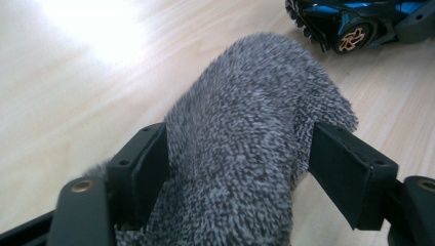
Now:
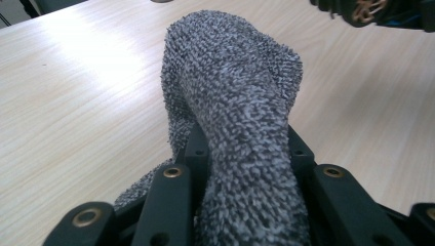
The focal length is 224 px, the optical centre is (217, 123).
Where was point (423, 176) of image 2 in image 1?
out of view
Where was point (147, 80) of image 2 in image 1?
out of view
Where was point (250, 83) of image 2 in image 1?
moved
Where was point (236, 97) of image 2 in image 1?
moved
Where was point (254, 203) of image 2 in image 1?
moved
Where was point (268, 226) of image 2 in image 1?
on the gripper
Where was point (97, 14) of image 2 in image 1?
out of view
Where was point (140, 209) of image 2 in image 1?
on the gripper
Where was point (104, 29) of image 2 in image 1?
out of view
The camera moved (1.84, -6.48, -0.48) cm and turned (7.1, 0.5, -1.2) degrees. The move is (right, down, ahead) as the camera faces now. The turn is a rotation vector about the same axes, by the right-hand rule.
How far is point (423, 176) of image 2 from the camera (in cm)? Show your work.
Match in image 1: out of view, so can't triangulate
Depth by eye ≈ 18.4 cm
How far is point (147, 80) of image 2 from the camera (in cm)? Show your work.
Match in image 1: out of view, so can't triangulate
Depth by eye ≈ 25.2 cm
